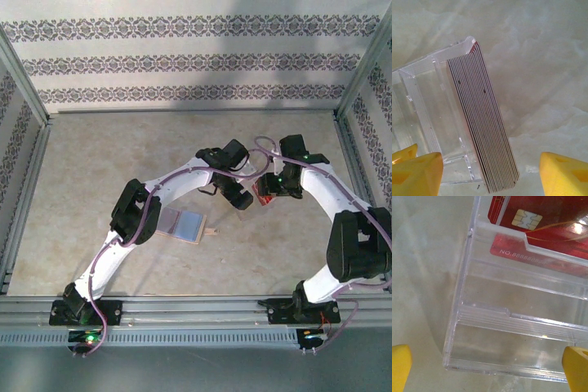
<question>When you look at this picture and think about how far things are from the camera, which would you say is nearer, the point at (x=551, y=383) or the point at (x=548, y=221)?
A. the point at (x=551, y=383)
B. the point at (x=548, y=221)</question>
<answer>B</answer>
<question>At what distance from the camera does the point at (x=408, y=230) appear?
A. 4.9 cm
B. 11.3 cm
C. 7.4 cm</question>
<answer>B</answer>
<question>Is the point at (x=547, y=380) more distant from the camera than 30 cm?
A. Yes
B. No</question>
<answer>B</answer>
